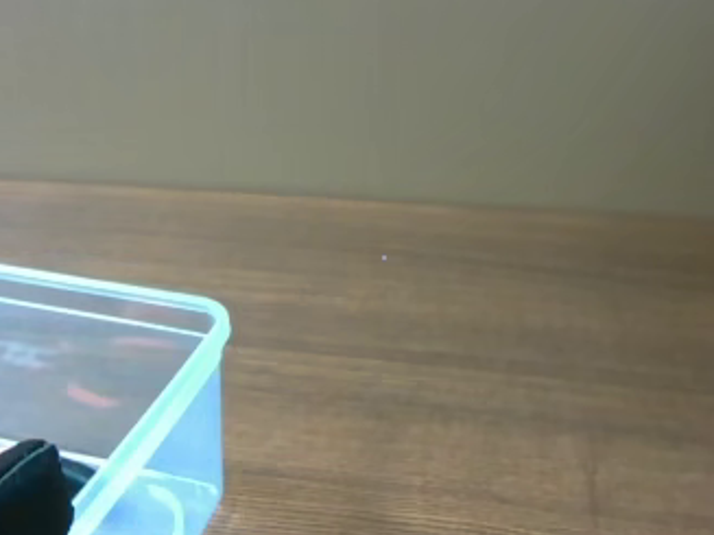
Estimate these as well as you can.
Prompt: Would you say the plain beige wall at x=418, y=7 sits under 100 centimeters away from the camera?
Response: yes

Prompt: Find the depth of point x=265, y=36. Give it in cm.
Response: Its depth is about 58.2 centimeters.

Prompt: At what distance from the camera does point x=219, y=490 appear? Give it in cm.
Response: Roughly 34.1 centimeters.

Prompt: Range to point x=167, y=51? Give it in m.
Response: Point x=167, y=51 sits about 0.600 meters away.

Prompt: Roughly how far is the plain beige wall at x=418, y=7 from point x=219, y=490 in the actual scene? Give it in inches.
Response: It's about 15.4 inches.

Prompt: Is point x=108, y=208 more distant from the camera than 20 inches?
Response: yes

